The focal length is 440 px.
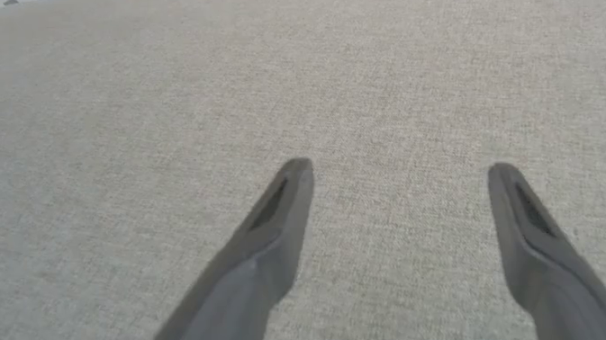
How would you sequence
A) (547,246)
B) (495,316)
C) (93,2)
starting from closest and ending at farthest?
1. (547,246)
2. (495,316)
3. (93,2)

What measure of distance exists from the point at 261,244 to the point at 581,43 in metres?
0.206

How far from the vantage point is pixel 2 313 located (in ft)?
0.647

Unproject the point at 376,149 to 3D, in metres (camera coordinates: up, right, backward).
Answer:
(0.009, 0.032, -0.191)

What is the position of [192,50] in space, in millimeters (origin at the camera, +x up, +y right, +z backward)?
(80, -73, -309)

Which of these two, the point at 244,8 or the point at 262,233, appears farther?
the point at 244,8

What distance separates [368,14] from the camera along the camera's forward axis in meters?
0.287

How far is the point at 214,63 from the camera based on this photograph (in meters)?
0.286

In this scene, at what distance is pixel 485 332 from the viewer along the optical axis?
12.8 cm

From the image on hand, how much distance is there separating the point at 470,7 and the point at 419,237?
0.579 feet

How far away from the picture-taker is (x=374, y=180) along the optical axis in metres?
0.180

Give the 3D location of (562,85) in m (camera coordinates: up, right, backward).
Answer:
(0.038, 0.118, -0.185)

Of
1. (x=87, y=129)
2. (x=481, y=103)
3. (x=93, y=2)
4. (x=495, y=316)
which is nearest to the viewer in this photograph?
(x=495, y=316)

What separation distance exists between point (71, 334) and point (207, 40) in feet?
0.662

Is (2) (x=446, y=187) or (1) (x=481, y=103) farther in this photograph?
(1) (x=481, y=103)

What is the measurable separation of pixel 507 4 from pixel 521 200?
0.708 feet

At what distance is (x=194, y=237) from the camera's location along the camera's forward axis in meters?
0.190

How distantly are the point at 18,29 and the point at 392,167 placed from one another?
0.433 meters

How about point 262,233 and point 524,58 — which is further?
point 524,58

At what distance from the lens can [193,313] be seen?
2.83 inches

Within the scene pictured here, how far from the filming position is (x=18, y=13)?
522 mm

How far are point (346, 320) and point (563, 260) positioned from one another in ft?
0.281

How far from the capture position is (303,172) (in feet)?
0.334
